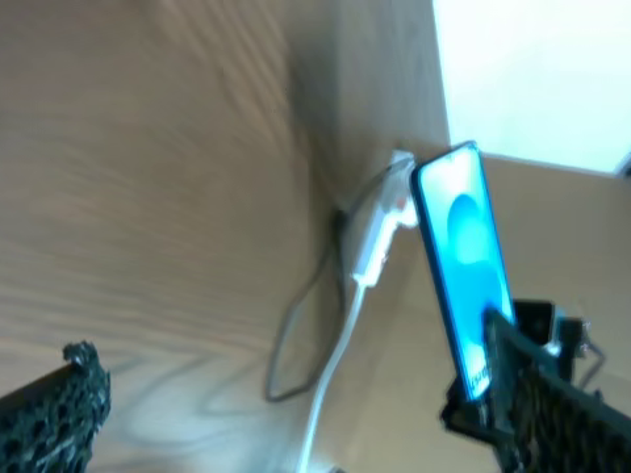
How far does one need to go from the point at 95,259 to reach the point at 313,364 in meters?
0.43

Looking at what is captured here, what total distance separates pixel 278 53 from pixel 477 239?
0.653 ft

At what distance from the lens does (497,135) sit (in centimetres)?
95.9

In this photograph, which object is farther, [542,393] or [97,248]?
[97,248]

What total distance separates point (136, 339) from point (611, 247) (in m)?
0.99

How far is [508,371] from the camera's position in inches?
11.14

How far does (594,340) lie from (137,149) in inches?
38.58

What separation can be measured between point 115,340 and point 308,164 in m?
0.24

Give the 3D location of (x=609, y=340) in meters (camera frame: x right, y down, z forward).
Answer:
(0.606, 0.216, 0.878)

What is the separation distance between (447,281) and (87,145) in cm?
21.4

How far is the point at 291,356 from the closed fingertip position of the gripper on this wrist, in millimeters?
440

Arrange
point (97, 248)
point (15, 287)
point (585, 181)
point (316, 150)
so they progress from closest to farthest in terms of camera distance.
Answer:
point (15, 287) → point (97, 248) → point (316, 150) → point (585, 181)

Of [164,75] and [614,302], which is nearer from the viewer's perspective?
[164,75]

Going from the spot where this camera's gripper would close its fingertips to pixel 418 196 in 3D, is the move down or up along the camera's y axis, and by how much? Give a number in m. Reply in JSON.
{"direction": "up", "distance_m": 0.058}

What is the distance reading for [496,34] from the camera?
0.66m

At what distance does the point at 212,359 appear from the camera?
1.177 ft

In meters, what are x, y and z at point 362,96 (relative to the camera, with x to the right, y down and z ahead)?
(0.054, -0.161, 0.493)

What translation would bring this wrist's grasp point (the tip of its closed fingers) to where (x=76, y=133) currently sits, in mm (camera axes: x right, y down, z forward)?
(-109, -82, 101)

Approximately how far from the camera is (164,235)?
0.879 ft

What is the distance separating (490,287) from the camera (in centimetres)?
29.5

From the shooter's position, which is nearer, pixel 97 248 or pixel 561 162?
pixel 97 248

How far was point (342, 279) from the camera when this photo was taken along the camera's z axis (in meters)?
0.61

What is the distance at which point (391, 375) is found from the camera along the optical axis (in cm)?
100.9

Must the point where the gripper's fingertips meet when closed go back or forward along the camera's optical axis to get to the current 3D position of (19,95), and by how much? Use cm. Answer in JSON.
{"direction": "forward", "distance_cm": 7.4}

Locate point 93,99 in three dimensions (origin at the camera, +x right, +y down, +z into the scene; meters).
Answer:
(-0.104, -0.065, 0.199)

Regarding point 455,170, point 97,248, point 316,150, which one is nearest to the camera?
point 97,248

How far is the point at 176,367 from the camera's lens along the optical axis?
31.6 cm
